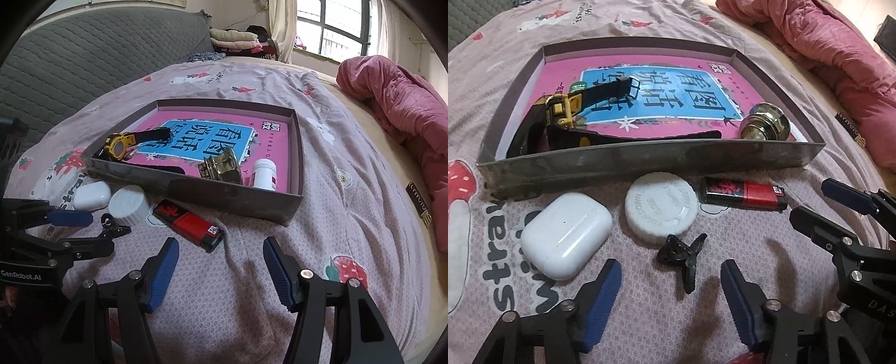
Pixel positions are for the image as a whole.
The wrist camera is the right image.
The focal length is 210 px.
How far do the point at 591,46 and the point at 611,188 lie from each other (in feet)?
0.76

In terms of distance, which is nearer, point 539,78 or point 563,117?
point 563,117

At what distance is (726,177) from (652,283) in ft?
0.35

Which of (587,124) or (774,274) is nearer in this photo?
(774,274)

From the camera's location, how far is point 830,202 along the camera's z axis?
191 millimetres

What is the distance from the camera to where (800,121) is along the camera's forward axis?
0.21 metres

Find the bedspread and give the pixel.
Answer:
(641, 333)

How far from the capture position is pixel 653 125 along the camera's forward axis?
0.593 feet

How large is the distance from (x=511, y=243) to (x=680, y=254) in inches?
4.44

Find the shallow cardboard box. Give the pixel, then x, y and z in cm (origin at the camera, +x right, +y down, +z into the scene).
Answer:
(641, 167), at (-2.0, -1.0, 14.3)

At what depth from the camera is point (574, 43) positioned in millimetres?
231

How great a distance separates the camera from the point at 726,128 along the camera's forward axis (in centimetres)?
19.9

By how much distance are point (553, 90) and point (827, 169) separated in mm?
325

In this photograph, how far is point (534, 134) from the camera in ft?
0.43

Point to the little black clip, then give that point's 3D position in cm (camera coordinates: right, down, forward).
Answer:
(680, 255), at (0.5, 4.4, 12.2)

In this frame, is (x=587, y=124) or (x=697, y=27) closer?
(x=587, y=124)

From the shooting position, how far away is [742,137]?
6.94 inches

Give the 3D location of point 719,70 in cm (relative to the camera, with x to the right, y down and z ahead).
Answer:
(7.0, -17.0, 28.6)

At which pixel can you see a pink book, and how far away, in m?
[676,85], 0.231 m

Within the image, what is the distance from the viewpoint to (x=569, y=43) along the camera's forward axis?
0.23 meters

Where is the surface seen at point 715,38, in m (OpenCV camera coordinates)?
(0.106, -0.366, 0.440)
